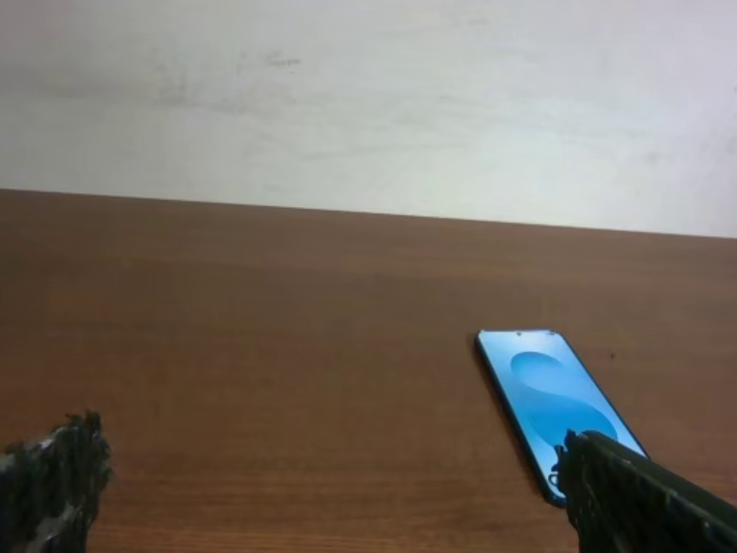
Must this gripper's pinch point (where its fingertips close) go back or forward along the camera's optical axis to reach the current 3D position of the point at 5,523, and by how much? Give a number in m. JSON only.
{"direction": "back", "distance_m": 0.025}

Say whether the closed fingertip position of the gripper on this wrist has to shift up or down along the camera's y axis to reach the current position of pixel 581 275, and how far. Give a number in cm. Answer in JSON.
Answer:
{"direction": "up", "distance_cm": 3.5}

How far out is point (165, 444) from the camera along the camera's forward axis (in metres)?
0.30

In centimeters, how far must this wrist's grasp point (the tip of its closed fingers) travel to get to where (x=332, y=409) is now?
25.0

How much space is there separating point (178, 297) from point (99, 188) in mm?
267

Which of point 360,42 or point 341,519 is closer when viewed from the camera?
point 341,519

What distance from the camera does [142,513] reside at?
0.26 metres

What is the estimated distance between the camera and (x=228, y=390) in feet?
1.12

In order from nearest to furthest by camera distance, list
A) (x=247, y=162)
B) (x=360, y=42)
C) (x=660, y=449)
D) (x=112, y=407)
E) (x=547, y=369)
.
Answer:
(x=112, y=407) → (x=660, y=449) → (x=547, y=369) → (x=360, y=42) → (x=247, y=162)

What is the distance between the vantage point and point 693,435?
35.4 centimetres

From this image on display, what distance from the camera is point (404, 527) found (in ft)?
0.88

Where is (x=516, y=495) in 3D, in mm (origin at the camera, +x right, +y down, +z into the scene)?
(86, 128, 295)

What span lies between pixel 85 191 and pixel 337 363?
1.411ft

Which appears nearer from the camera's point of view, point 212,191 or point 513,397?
point 513,397

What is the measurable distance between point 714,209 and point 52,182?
2.739 feet

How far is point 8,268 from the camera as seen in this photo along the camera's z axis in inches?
17.44

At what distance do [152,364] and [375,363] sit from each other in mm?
165

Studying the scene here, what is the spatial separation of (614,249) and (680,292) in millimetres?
96

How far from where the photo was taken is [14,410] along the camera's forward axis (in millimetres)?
304

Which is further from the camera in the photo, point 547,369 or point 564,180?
point 564,180

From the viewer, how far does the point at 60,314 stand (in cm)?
39.4

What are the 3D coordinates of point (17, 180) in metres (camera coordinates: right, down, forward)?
(-0.433, -0.118, 0.587)

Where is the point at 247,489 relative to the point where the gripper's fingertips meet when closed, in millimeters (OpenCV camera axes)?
(-62, 86, 182)

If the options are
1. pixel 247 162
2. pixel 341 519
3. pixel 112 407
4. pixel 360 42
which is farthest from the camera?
pixel 247 162

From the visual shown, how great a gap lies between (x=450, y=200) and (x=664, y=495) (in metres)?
0.57

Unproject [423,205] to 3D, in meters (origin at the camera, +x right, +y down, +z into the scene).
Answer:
(0.067, -0.090, 0.632)

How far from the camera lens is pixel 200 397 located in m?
0.33
